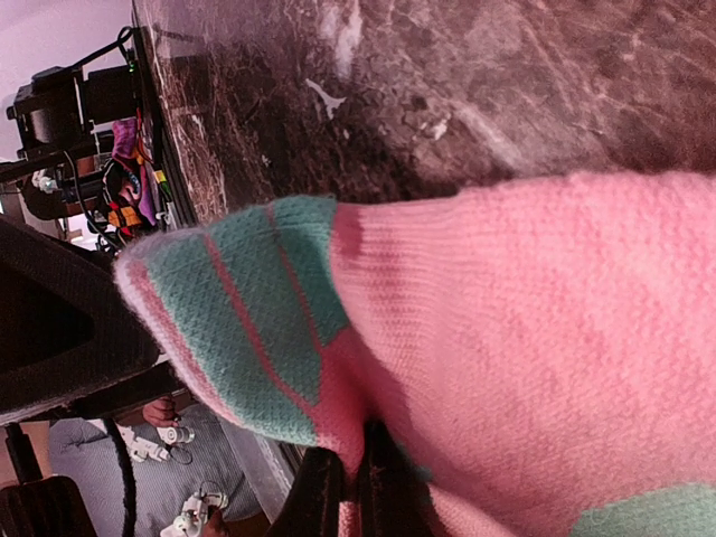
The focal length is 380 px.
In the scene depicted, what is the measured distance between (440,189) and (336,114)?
0.035m

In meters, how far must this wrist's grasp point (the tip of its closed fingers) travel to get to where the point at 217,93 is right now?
0.155

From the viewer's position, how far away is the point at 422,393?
70mm

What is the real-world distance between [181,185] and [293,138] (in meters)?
0.220

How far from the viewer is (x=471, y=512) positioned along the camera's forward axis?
0.064m

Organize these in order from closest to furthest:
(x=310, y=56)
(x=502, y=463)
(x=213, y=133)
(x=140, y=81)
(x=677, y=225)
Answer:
(x=677, y=225) → (x=502, y=463) → (x=310, y=56) → (x=213, y=133) → (x=140, y=81)

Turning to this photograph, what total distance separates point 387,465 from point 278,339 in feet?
0.118

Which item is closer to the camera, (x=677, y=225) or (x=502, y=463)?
(x=677, y=225)

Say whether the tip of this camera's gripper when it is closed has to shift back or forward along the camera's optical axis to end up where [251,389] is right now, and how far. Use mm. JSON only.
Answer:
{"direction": "back", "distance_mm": 21}

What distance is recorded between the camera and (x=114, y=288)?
7.5 centimetres

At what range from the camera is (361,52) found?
7.0 centimetres

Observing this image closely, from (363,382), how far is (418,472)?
2.4 cm

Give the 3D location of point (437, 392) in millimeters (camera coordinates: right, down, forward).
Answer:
(16, 23, 66)

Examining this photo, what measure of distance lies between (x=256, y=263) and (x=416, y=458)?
0.171ft

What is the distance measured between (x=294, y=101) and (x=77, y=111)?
364 millimetres

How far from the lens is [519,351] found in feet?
0.167

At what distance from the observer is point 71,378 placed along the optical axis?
0.069 m

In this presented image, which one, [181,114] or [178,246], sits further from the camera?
[181,114]

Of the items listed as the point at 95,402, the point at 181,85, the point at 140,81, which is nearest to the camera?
the point at 95,402

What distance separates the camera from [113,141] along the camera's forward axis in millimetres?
515

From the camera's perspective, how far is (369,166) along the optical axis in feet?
0.261

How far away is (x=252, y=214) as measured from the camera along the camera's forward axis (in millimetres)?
69

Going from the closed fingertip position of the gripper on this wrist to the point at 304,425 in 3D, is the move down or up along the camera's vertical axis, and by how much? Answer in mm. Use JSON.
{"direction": "up", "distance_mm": 20}

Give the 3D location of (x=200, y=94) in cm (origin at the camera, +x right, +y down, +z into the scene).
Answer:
(-7.8, -9.2, 17.8)

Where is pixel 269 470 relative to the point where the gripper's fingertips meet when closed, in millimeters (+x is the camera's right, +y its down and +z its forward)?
(-72, 132, 216)

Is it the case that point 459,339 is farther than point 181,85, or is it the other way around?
point 181,85

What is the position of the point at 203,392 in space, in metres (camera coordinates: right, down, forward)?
(-0.029, 0.025, 0.070)
